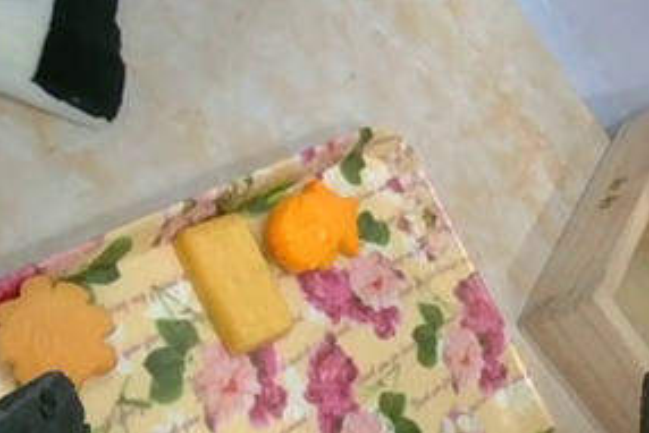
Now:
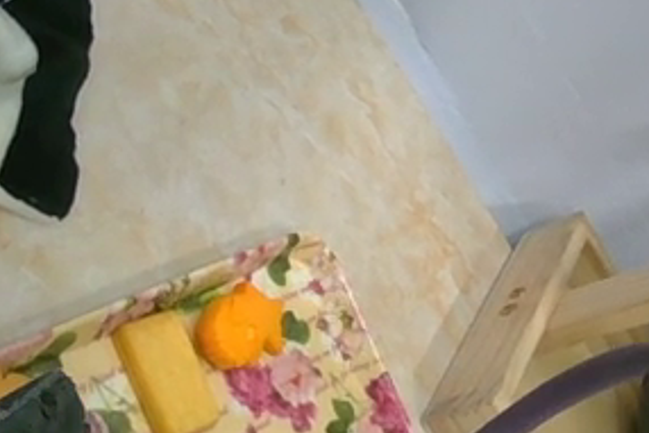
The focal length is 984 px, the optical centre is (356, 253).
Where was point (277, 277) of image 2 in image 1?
[352, 176]
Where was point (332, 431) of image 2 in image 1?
[419, 336]
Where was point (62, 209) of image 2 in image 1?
[110, 110]
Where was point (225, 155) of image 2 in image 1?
[288, 49]
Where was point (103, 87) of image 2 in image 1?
out of view
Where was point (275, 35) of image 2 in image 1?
out of view
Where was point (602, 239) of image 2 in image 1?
out of view
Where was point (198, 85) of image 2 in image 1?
out of view
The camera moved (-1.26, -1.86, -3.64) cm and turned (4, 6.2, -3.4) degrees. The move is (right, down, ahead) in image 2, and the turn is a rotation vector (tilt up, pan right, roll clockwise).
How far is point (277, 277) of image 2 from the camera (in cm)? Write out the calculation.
In image 1: (352, 176)
Lens distortion: small
With the camera's turn undone = (352, 176) rotated by (-4, -6.2, 3.4) degrees = (248, 241)
Shift in y = 241 - 277 = -36 px
Pixels from centre = 241 - 253 = -12 px
Depth = (focal length * move down - pixels from centre * move ahead) / shift = (984 * (-1.86) - (-12) * (-3.64)) / (-36) = (-1830.24 - 43.68) / (-36) = -1873.92 / (-36) = 52.1 cm
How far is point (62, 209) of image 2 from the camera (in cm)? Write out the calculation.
In image 1: (110, 110)
Lens distortion: small
With the camera's turn undone = (110, 110) rotated by (-4, -6.2, 3.4) degrees = (3, 158)
Shift in x = 3 - 62 = -59 px
Pixels from centre = 3 - 356 = -353 px
Depth = (focal length * move right - pixels from centre * move ahead) / shift = (984 * (-1.26) - (-353) * (-3.64)) / (-59) = (-1239.84 - 1284.92) / (-59) = -2524.76 / (-59) = 42.8 cm
